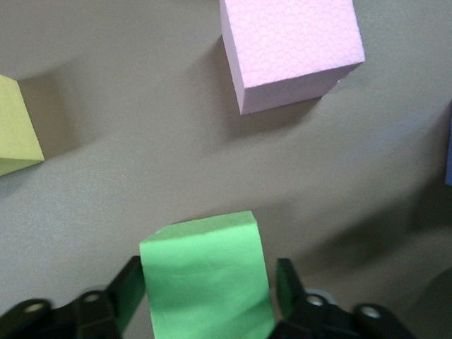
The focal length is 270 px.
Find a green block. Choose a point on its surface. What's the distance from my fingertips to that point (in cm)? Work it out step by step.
Where the fingertips would meet: pixel (210, 276), depth: about 16.4 cm
Green block: pixel (206, 280), depth: about 13.3 cm
Forward = object depth - fingertip depth = 13.3 - 16.4 = -3.1 cm
Right of the fingertips: about 0.0 cm
Down from the fingertips: about -1.0 cm
Total distance = sqrt(forward^2 + right^2 + down^2) = sqrt((-3.1)^2 + 0.0^2 + (-1.0)^2) = 3.3 cm
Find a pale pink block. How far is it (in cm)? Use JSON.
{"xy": [291, 49], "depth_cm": 13.0}
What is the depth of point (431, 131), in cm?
19.2
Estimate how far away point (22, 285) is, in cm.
19.5
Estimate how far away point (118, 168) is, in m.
0.194
